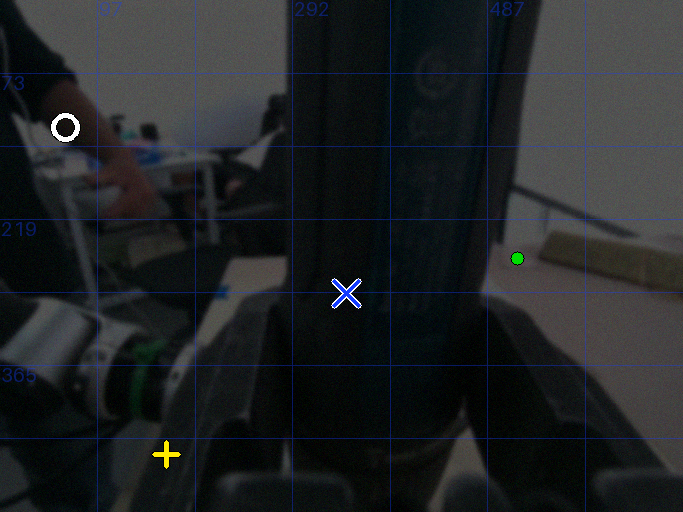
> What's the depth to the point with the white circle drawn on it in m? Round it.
0.65 metres.
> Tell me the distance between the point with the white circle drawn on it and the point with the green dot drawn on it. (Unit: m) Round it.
0.74 metres.
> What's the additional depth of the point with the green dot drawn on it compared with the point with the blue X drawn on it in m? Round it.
0.59 metres.
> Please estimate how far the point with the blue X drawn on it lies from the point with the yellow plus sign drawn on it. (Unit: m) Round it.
0.03 metres.
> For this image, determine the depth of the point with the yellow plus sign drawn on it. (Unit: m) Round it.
0.05 metres.
